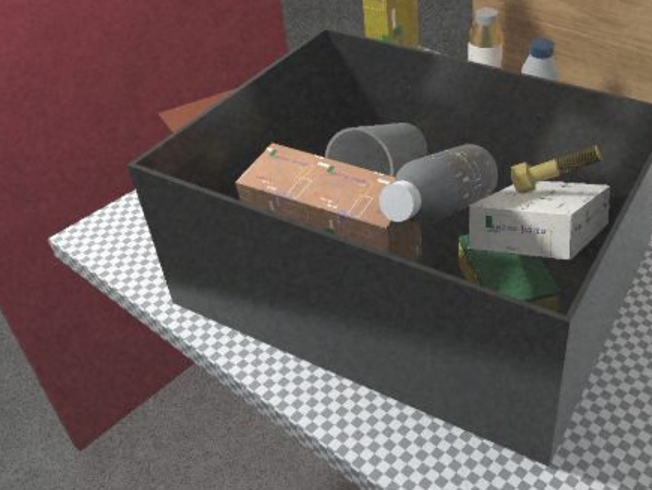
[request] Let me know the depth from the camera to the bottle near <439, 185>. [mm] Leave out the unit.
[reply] 590
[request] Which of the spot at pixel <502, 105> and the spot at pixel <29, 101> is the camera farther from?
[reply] spot at pixel <29, 101>
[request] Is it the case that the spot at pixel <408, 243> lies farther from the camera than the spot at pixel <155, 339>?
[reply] No
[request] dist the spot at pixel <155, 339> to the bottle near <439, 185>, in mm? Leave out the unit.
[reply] 1037
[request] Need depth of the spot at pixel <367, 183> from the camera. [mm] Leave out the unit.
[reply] 684
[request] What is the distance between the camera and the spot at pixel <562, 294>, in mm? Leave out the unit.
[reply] 727
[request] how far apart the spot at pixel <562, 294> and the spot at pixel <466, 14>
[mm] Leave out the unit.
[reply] 2266
